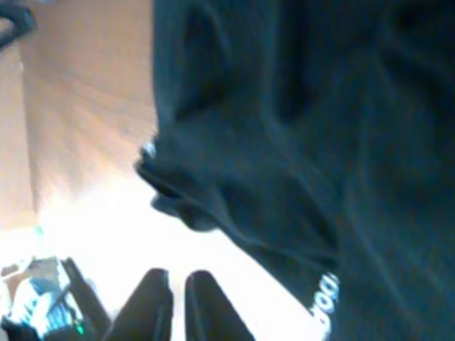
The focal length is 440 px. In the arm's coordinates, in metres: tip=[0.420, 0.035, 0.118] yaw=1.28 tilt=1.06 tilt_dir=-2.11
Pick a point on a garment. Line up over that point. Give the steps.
Garment: at (382, 141)
Spot straight below the gripper: (426, 210)
Error right in the image ≈ -0.016 m
Error up in the image ≈ 0.019 m
Image right, in the arm's axes = (cos(yaw), sin(yaw)) = (cos(1.28), sin(1.28)) = (0.287, 0.958)
Image up, in the arm's axes = (-sin(yaw), cos(yaw)) = (-0.958, 0.287)
Move = error right × image right + error up × image up = -0.016 × (0.287, 0.958) + 0.019 × (-0.958, 0.287) = (-0.023, -0.010) m
Goal = tip + move = (0.420, 0.035) + (-0.023, -0.010) = (0.397, 0.025) m
Length of the move = √((-0.023)² + (-0.010)²) = 0.025 m
Already lined up (within 0.02 m)? 0.025 ≥ 0.02, so no
